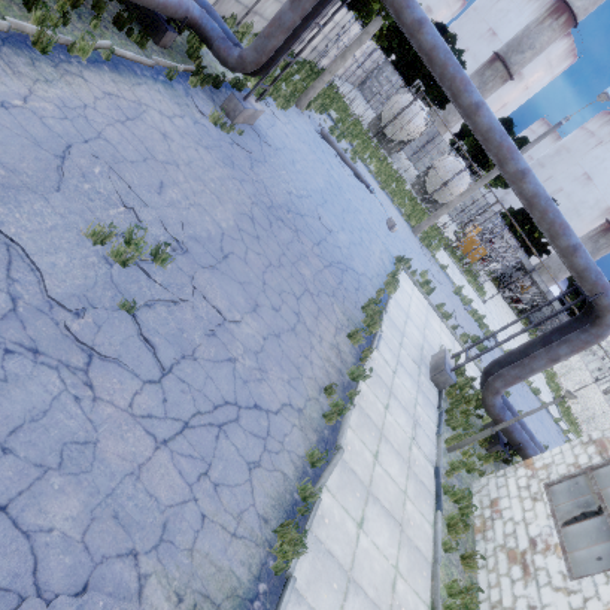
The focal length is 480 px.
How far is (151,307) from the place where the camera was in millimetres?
6850

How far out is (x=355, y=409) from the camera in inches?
395

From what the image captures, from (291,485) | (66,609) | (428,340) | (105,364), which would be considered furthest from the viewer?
(428,340)

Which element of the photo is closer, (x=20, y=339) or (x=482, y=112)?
(x=20, y=339)

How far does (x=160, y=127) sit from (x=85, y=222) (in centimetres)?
462

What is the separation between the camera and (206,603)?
4.65 m

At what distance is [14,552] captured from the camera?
3599 mm

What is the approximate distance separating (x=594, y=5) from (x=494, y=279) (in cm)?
6150

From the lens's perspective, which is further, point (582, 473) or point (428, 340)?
point (428, 340)

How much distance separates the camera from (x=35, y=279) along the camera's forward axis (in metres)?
5.52

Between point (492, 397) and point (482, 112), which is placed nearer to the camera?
point (482, 112)

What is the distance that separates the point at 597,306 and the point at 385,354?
231 inches

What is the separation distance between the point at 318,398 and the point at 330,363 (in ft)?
4.79

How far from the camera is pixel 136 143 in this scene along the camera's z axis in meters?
9.40

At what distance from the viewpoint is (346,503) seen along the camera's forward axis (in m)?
7.74

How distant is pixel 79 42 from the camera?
379 inches

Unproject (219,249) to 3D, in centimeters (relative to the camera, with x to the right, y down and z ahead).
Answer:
(-170, -103, 952)

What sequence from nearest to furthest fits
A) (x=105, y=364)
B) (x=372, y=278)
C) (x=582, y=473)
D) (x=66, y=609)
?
(x=66, y=609) → (x=105, y=364) → (x=582, y=473) → (x=372, y=278)

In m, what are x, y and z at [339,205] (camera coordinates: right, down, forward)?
(1.24, -3.69, 19.07)

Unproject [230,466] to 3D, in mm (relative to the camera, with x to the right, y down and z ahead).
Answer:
(-1013, 2187, 6155)

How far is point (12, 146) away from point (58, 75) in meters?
2.77

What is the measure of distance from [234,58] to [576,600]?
48.8ft

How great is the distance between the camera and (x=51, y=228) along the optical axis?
616cm
